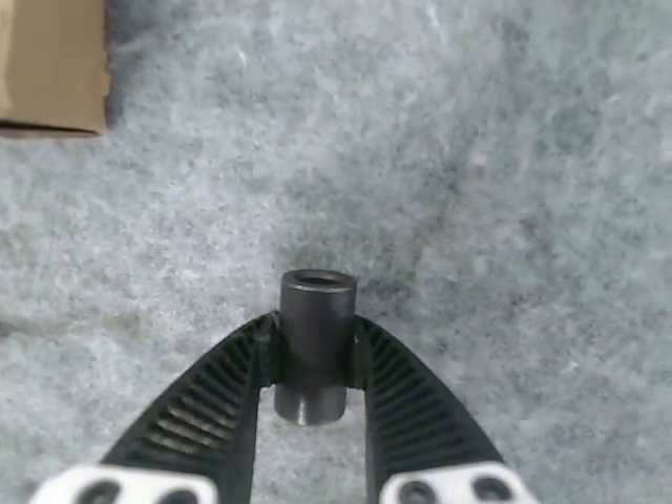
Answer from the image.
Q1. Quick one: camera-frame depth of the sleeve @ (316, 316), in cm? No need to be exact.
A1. 11 centimeters.

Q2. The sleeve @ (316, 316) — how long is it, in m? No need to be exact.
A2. Looks like 0.04 meters.

